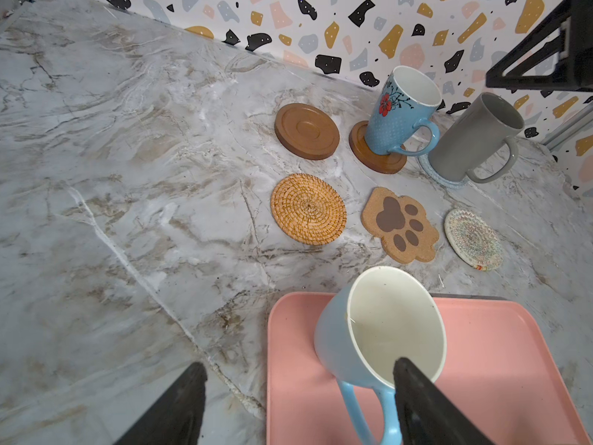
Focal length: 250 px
Compute the depth of pixel (330, 213) in camera coordinates. [millimetres] No need to be exact. Answer: 342 mm
Order pixel (248, 239) and pixel (547, 311) by distance to the camera: which is closest? Answer: Pixel (248, 239)
Compare pixel (139, 57) with pixel (379, 358): which one is closer to the camera? Answer: Pixel (379, 358)
pixel (20, 429) further from lens than pixel (41, 111)
Return a boolean. Answer: False
